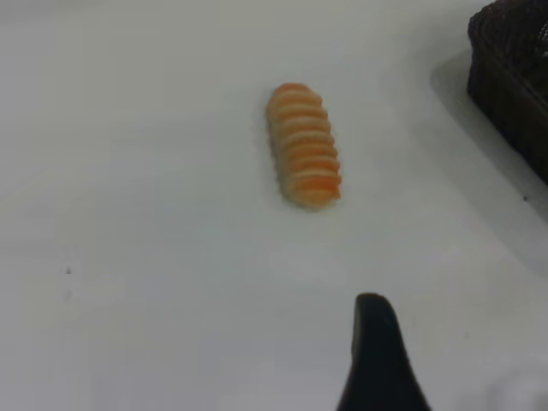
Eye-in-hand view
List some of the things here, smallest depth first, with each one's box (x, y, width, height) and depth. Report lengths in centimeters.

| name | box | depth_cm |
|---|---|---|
| orange ridged bread toy | [267, 83, 74, 126] | 52.0 |
| black mesh basket | [468, 0, 80, 183] | 52.8 |

